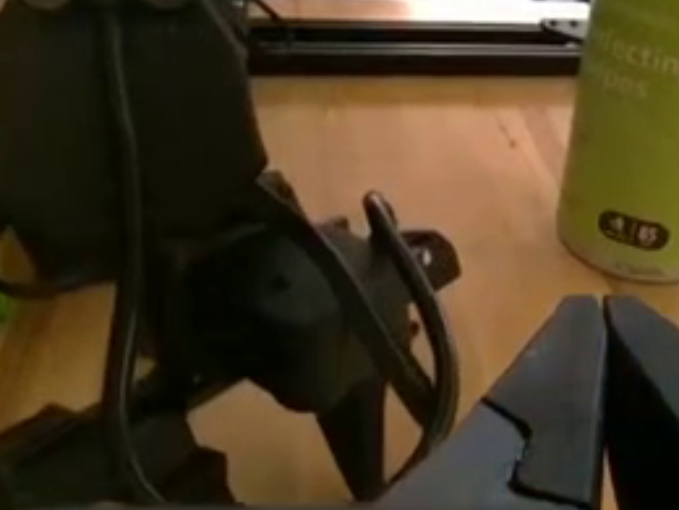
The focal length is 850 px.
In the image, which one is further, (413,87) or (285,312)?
(413,87)

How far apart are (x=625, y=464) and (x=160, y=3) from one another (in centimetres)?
16.1

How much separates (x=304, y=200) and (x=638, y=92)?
22.5cm

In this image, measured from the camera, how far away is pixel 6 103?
0.207m

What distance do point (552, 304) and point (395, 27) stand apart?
365 mm

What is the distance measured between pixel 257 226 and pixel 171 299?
31 millimetres

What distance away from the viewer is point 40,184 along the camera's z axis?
211mm

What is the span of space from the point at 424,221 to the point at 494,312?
0.307 feet

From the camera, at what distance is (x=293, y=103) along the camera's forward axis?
657 mm

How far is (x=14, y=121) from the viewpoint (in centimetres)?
20.8

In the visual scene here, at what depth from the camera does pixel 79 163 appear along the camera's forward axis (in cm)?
21.2

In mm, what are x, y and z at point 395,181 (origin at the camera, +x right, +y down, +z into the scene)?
(39, -49, 568)

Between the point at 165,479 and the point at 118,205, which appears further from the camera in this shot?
the point at 165,479

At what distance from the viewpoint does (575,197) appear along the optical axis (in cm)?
48.1

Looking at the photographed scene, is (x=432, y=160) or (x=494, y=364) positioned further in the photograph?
(x=432, y=160)

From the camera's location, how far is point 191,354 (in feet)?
0.903

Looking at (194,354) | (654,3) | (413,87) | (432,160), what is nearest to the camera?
(194,354)

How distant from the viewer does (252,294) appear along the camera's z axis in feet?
0.842

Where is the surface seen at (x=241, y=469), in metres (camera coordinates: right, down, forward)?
(-0.038, 0.089, 0.382)

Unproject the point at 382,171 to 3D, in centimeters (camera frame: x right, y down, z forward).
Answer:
(3.0, -5.6, 57.7)

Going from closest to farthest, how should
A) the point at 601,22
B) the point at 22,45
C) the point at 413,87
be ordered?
the point at 22,45
the point at 601,22
the point at 413,87

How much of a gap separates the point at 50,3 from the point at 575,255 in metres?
0.363

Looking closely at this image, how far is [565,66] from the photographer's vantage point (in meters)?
0.705
